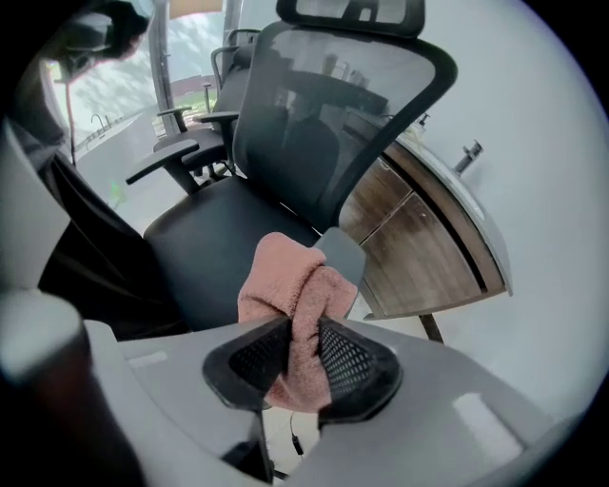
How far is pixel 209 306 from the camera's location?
0.306 metres

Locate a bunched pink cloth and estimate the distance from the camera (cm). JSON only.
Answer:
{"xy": [290, 276], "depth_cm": 10.9}

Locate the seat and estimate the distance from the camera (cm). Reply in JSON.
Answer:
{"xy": [219, 243], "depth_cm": 38.9}

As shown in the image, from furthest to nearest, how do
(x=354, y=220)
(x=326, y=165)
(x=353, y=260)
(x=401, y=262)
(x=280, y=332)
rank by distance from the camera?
(x=354, y=220), (x=401, y=262), (x=326, y=165), (x=353, y=260), (x=280, y=332)

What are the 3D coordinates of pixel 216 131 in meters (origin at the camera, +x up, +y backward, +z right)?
(0.747, -0.712, -0.599)

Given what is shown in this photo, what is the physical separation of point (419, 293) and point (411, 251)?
0.166 m

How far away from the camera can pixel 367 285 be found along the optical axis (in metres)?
0.685

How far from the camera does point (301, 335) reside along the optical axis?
0.099m

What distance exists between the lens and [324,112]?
0.256 meters

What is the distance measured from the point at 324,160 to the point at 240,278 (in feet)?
1.205

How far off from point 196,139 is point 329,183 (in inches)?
35.33

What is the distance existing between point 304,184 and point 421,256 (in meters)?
0.440

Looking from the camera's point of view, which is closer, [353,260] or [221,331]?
[221,331]

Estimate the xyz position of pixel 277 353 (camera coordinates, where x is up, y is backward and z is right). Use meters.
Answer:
(-0.079, -0.087, -0.021)

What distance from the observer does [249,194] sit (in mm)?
508

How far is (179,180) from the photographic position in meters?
0.370

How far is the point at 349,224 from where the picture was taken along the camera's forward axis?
2.212 feet

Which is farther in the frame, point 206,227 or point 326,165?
point 206,227

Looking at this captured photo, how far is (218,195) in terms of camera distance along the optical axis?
0.468 metres
